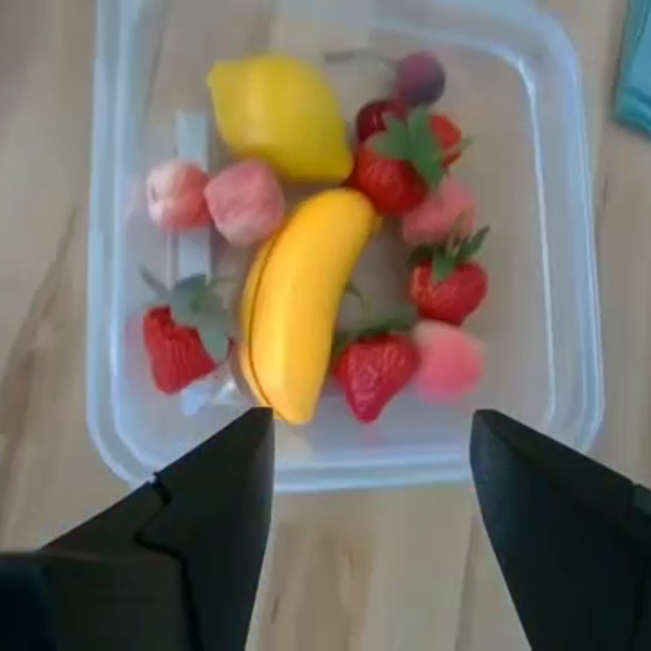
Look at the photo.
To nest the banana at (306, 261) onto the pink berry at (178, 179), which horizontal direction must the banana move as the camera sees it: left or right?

left

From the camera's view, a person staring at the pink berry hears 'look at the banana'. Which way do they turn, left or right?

right

